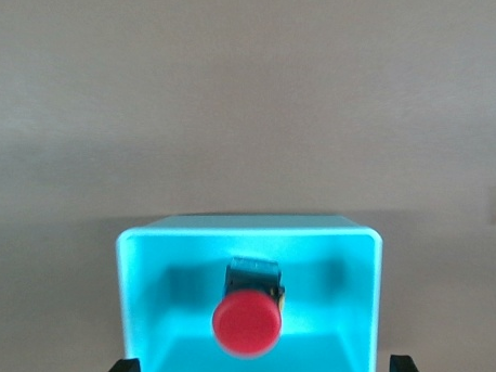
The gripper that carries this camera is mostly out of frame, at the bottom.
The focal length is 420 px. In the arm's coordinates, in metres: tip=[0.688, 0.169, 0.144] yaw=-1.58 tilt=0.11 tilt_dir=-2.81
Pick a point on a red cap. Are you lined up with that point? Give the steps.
Red cap: pixel (246, 320)
Spot straight below the gripper: (271, 290)
Gap right in the image ≈ -0.014 m
Gap up in the image ≈ -0.011 m
Image right, in the arm's axes = (cos(yaw), sin(yaw)) = (cos(-1.58), sin(-1.58)) = (-0.009, -1.000)
Image up, in the arm's axes = (-sin(yaw), cos(yaw)) = (1.000, -0.009)
Move = gap right · image right + gap up · image up = -0.014 · (-0.009, -1.000) + (-0.011) · (1.000, -0.009) = (-0.011, 0.014) m
New position = tip + move = (0.688, 0.169) + (-0.011, 0.014) = (0.677, 0.183) m
Length of the move = √((-0.011)² + 0.014²) = 0.018 m
Lined up (within 0.02 m)? 0.018 < 0.02, so yes
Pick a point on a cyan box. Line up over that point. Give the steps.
Cyan box: pixel (174, 258)
Spot straight below the gripper: (271, 290)
Gap right in the image ≈ -0.071 m
Gap up in the image ≈ -0.001 m
Image right, in the arm's axes = (cos(yaw), sin(yaw)) = (cos(-1.58), sin(-1.58)) = (-0.009, -1.000)
Image up, in the arm's axes = (-sin(yaw), cos(yaw)) = (1.000, -0.009)
Move = gap right · image right + gap up · image up = -0.071 · (-0.009, -1.000) + (-0.001) · (1.000, -0.009) = (0.000, 0.071) m
New position = tip + move = (0.688, 0.169) + (0.000, 0.071) = (0.688, 0.240) m
Length of the move = √(0.000² + 0.071²) = 0.071 m
Lined up before moving (within 0.02 m)? 0.071 ≥ 0.02, so no
